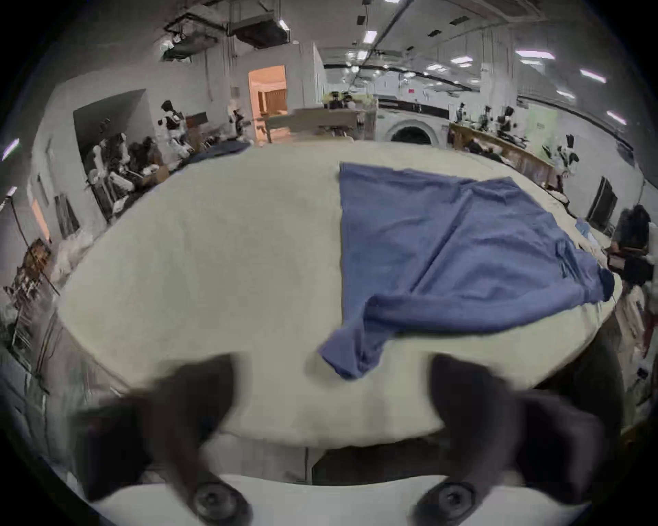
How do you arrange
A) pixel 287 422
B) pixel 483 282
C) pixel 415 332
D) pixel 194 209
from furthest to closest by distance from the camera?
pixel 194 209 > pixel 483 282 > pixel 415 332 > pixel 287 422

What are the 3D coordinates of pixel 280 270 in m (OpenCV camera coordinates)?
(-0.055, 0.007, 0.218)

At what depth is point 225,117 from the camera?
4.009m

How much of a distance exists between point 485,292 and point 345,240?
191 millimetres

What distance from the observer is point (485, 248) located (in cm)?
23.4

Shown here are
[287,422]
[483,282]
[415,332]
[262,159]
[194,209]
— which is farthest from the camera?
[262,159]

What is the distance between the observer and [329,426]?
0.108 metres

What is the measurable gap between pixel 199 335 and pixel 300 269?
130mm

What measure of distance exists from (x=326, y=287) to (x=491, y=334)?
185mm

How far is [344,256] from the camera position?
230mm

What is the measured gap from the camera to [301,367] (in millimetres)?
142

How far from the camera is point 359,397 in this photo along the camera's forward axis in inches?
4.88

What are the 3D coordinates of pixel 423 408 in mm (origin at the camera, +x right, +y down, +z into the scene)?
(72, 111, 112)

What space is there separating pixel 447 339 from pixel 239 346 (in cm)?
19.0

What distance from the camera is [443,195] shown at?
335mm

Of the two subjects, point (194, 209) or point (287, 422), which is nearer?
point (287, 422)

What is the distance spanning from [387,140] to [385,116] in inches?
7.36

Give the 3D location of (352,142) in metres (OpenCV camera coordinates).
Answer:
(0.113, -0.580, 0.819)

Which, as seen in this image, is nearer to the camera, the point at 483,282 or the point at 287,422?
the point at 287,422

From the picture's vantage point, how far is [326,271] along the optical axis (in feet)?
0.704

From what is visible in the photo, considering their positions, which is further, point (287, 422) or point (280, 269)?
point (280, 269)

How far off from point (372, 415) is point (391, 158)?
0.678 m

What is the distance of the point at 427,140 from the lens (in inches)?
47.32
